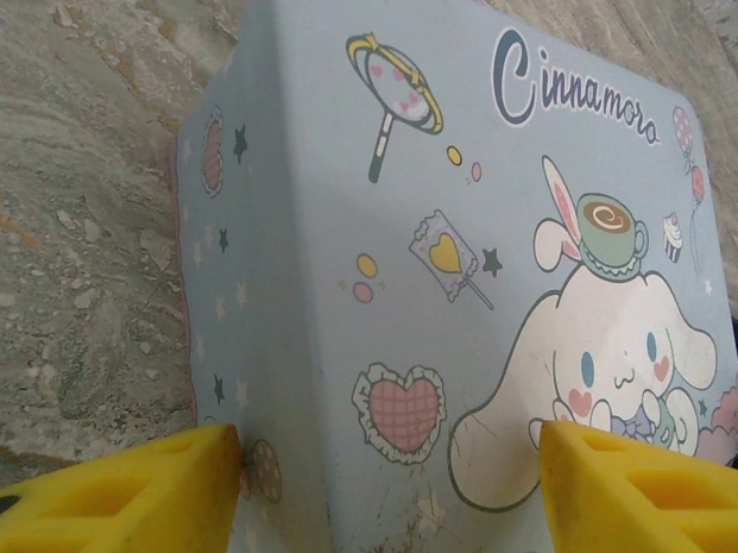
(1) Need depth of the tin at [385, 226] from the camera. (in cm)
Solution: 8
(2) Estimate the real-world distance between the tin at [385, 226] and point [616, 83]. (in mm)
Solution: 96
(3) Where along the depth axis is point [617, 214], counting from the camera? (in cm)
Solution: 12
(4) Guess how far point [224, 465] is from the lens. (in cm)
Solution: 9
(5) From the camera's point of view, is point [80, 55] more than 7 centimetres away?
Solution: Yes
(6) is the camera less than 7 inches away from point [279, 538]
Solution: Yes
